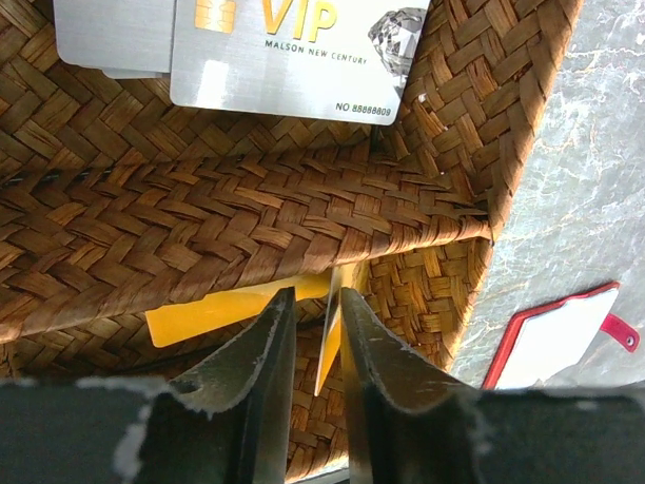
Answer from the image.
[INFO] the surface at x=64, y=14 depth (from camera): 10.9 centimetres
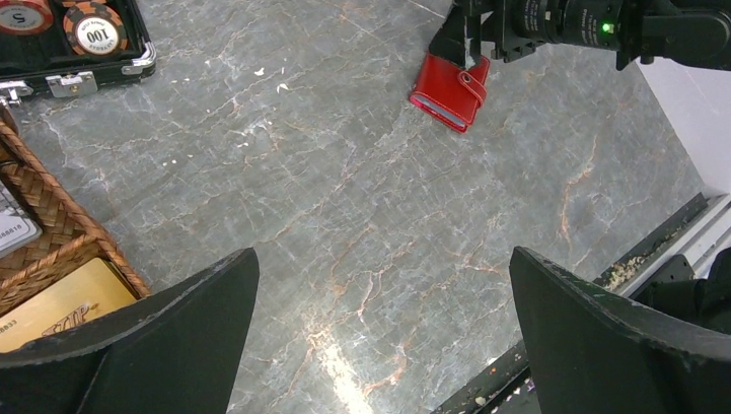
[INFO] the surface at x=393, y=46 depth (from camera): 49.0 centimetres
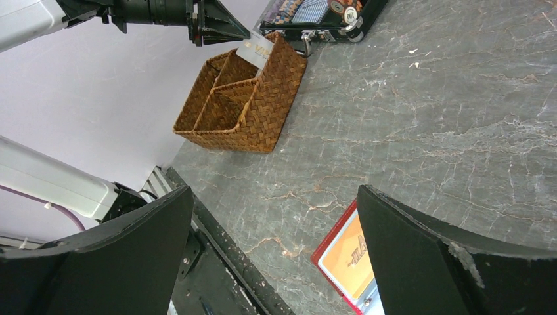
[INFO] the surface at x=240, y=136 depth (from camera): 44.4 centimetres
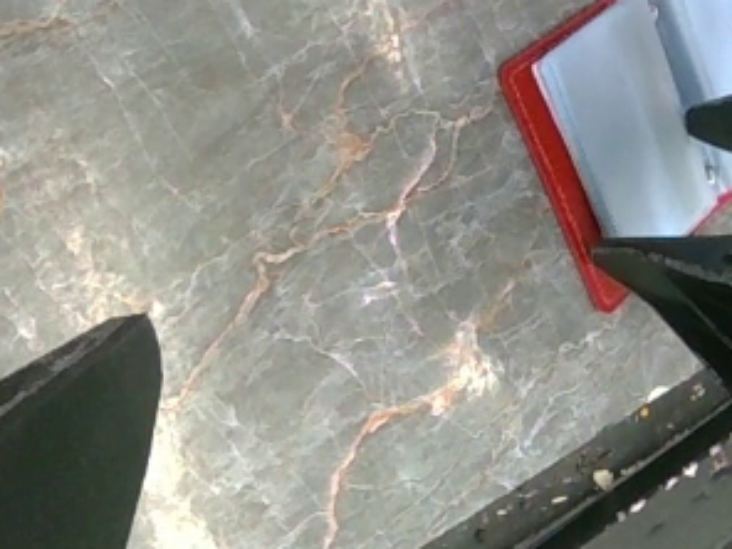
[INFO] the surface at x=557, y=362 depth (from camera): 39.1 centimetres
